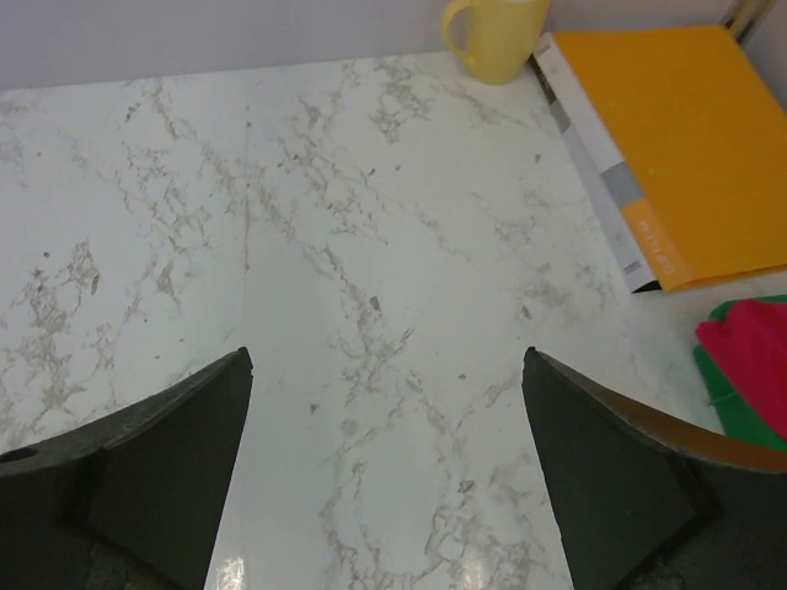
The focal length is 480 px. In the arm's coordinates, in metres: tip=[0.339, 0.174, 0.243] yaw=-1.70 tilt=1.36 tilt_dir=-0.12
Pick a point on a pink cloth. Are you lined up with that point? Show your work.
Pink cloth: at (747, 344)
Spot straight below the gripper: (398, 474)
Offset right in the image ~ 0.220 m
Offset up in the image ~ 0.060 m
Image right, in the arm's axes = (cos(yaw), sin(yaw)) = (cos(-1.70), sin(-1.70)) = (-0.129, -0.992)
Image up, in the arm's axes = (-sin(yaw), cos(yaw)) = (0.992, -0.129)
Move = offset right * image right + offset up * image up = 0.220 * (-0.129, -0.992) + 0.060 * (0.992, -0.129) = (0.031, -0.226) m
Target = tip + move = (0.339, 0.174) + (0.031, -0.226) = (0.370, -0.052) m
Distance to move = sqrt(0.031**2 + (-0.226)**2) = 0.228 m
Lined up (within 0.02 m)? 0.228 >= 0.02, so no
